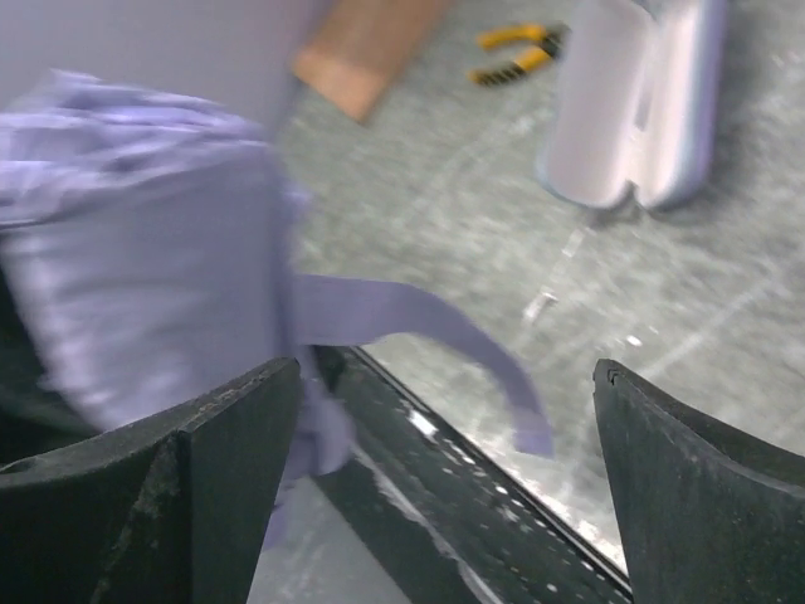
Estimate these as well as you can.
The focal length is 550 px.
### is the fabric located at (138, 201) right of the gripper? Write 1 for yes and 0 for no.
0

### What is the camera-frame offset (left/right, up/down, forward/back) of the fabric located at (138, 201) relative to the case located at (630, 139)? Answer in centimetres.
left 20.9 cm / down 10.4 cm / back 30.2 cm

